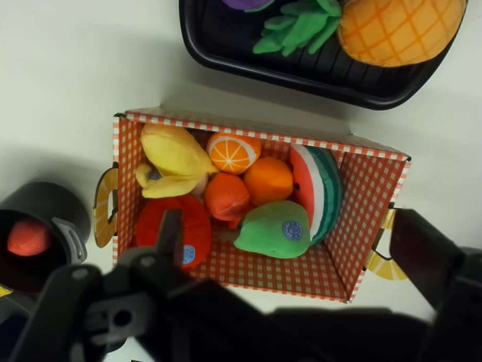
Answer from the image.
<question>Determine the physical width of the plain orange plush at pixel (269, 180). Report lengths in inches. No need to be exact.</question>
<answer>About 2 inches.</answer>
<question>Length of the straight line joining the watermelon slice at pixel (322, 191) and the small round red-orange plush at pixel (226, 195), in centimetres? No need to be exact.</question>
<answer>Somewhere around 10 centimetres.</answer>
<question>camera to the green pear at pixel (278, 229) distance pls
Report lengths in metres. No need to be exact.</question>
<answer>Looks like 0.38 metres.</answer>
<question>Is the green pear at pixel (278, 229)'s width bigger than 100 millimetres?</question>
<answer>No.</answer>
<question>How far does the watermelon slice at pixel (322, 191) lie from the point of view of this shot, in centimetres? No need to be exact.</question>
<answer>The depth is 40 centimetres.</answer>
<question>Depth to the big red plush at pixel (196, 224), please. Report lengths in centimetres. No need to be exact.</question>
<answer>The depth is 39 centimetres.</answer>
